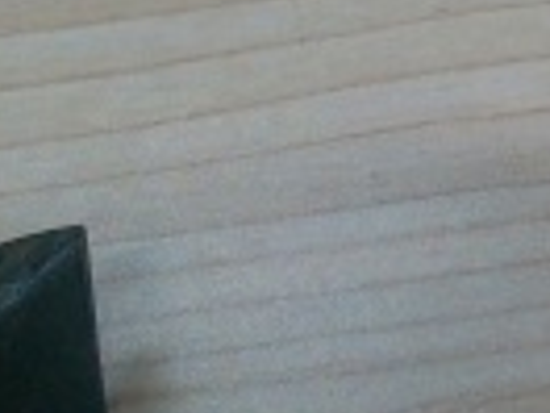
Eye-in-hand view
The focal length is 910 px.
**Question:** Is the spot at column 152, row 239 less than 0.3 meters away from where the picture was taken?
**Answer:** yep

**Question:** How far from the spot at column 481, row 390 is the spot at column 52, row 110?
**Answer:** 0.067 meters

**Question:** Which one is less deep in the scene, the spot at column 481, row 390 or the spot at column 52, row 110?
**Answer:** the spot at column 481, row 390

